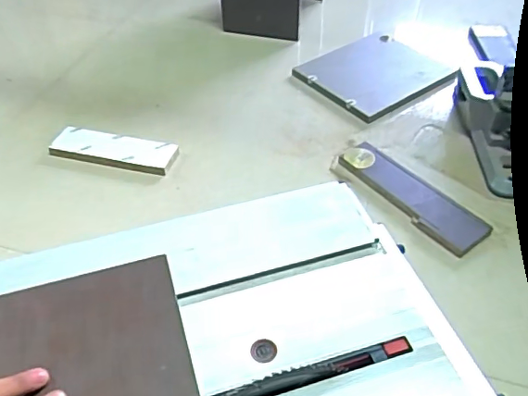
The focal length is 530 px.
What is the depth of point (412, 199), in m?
0.960
